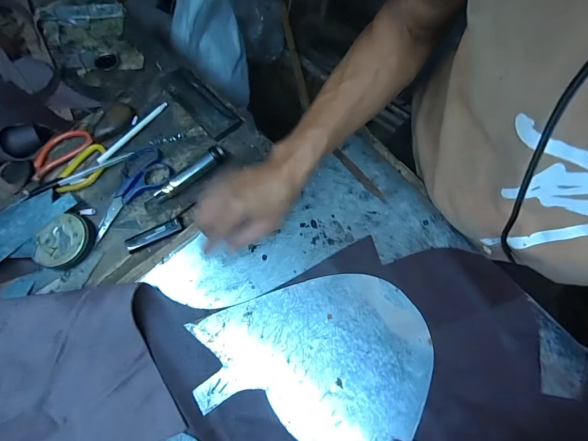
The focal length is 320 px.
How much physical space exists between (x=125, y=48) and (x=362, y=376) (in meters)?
0.67

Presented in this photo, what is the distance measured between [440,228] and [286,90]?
1409 mm

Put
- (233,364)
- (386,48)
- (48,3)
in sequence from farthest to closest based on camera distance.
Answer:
(48,3), (233,364), (386,48)

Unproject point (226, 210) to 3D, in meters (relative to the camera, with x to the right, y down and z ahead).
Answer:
(-0.077, -0.011, 0.356)

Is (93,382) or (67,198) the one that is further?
(67,198)

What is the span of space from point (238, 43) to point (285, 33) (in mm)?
544

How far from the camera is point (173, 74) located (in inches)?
21.21

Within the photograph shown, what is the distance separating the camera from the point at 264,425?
0.37m

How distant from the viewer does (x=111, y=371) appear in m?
0.37

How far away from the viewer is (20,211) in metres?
0.44

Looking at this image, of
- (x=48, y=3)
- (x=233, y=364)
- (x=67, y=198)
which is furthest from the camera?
(x=48, y=3)

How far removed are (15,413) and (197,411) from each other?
0.660 ft

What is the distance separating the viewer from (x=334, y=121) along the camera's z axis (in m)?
0.36

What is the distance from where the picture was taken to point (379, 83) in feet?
1.21

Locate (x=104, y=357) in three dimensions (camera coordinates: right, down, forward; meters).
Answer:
(-0.223, 0.162, 0.369)

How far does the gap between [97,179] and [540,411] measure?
682 mm

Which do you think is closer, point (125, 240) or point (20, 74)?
point (125, 240)

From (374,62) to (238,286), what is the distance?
12.51 inches

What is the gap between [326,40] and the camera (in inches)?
64.10

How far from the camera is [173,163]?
49.4 cm

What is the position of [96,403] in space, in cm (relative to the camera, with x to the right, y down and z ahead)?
(-23.0, 21.4, 36.6)

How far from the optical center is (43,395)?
1.168ft

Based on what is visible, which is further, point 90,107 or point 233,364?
point 90,107
